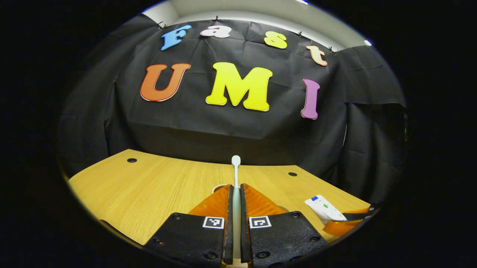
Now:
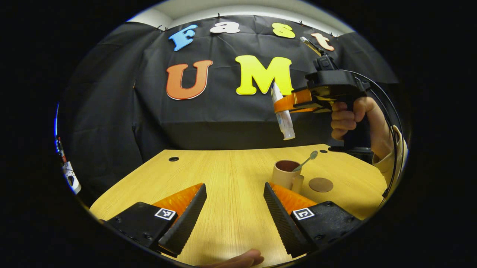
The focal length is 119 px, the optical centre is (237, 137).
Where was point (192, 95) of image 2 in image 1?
[162, 98]
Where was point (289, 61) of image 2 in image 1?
[270, 73]
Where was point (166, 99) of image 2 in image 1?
[138, 98]
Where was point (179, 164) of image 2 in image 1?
[135, 166]
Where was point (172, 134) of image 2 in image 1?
[137, 134]
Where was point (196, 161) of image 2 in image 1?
[150, 167]
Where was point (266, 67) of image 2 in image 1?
[242, 78]
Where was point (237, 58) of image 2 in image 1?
[215, 65]
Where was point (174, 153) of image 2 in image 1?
[135, 154]
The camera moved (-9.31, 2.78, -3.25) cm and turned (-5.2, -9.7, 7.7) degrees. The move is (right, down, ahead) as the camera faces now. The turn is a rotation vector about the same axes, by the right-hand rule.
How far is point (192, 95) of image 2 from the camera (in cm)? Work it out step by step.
Match in image 1: (162, 98)
Lens distortion: too large to triangulate
Depth ~ 59.5 cm
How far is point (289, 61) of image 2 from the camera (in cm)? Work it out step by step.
Match in image 1: (270, 73)
Lens distortion: too large to triangulate
Depth ~ 54.7 cm
